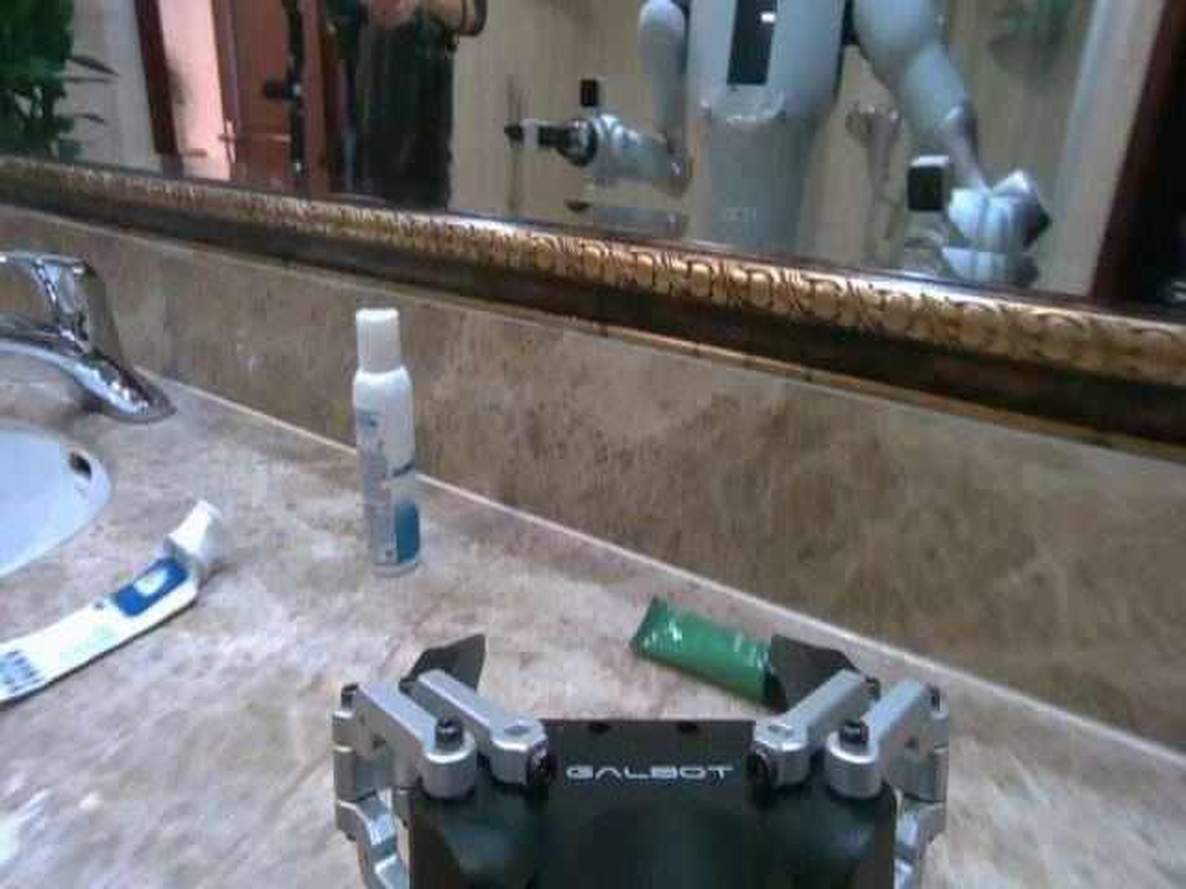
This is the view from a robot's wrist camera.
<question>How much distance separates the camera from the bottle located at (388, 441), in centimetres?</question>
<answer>40.5 centimetres</answer>
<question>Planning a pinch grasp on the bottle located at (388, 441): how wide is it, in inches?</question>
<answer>1.5 inches</answer>
